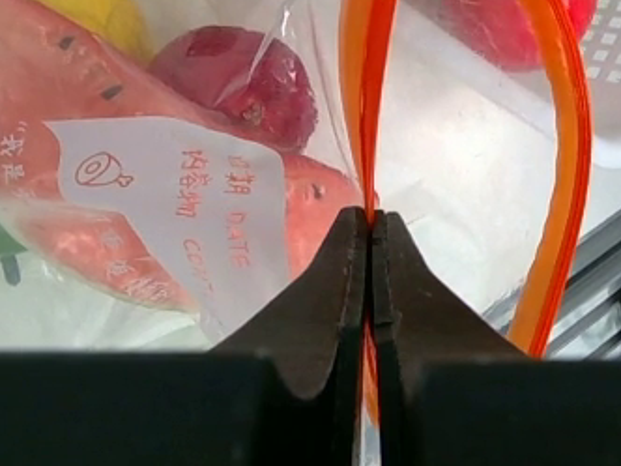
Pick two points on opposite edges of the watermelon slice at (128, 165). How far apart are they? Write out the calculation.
True span ~ 6.1 cm
Opposite edges: (70, 269), (170, 91)
Apparent span = sqrt((170 - 70)**2 + (269 - 91)**2) = 204 px
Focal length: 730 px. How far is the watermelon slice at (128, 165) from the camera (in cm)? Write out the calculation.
Distance from the camera = focal length * true span / apparent span = 730 * 6.1 / 204 = 21.8 cm
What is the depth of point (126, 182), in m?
0.207
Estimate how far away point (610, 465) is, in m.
0.030
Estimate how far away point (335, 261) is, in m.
0.110
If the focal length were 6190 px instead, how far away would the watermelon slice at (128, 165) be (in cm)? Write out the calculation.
Distance from the camera = focal length * true span / apparent span = 6190 * 6.1 / 204 = 185.1 cm
